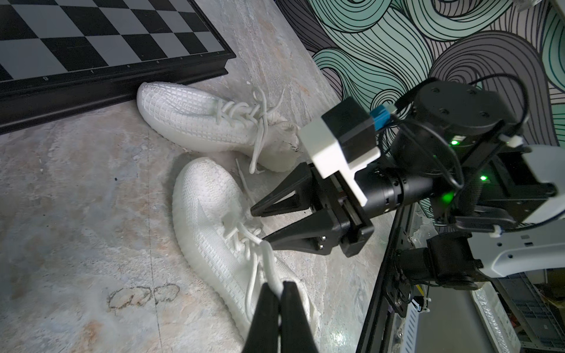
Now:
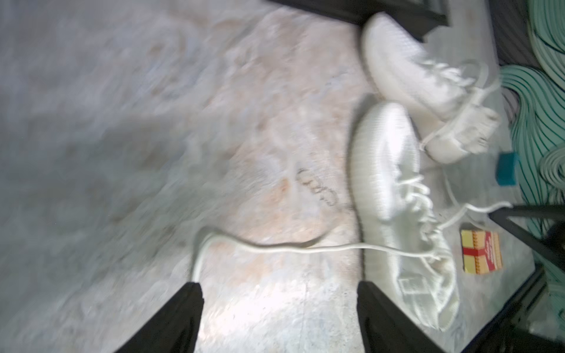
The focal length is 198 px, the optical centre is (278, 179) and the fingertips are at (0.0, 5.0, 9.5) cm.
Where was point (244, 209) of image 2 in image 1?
out of view
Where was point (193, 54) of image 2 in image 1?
out of view
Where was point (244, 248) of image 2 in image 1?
out of view
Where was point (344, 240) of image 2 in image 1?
[204, 320]
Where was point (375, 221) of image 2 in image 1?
[222, 285]
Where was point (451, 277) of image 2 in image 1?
[302, 297]
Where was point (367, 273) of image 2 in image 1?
[241, 334]
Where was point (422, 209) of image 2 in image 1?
[252, 254]
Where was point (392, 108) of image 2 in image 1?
[197, 168]
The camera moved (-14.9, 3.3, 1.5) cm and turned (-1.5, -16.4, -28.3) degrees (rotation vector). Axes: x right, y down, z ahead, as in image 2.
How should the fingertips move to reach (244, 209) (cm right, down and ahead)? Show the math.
In image 1: out of view, so can't triangulate
Estimated depth ~ 17.9 cm
Right of the camera ~ -3.1 cm
Down from the camera ~ 2.5 cm
From the fingertips = (right, down, depth) - fingertips = (-3.1, 2.5, 17.9) - (0.0, 5.0, 9.5) = (-3.1, -2.5, 8.4) cm
If I closed now, would that point be between the fingertips? no
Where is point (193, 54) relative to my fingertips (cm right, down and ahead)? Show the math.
In image 1: out of view, so can't triangulate
Estimated depth ~ 17.3 cm
Right of the camera ~ -7.5 cm
Down from the camera ~ -10.3 cm
From the fingertips = (right, down, depth) - fingertips = (-7.5, -10.3, 17.3) - (0.0, 5.0, 9.5) = (-7.5, -15.3, 7.8) cm
If I closed now, would that point be between the fingertips? no
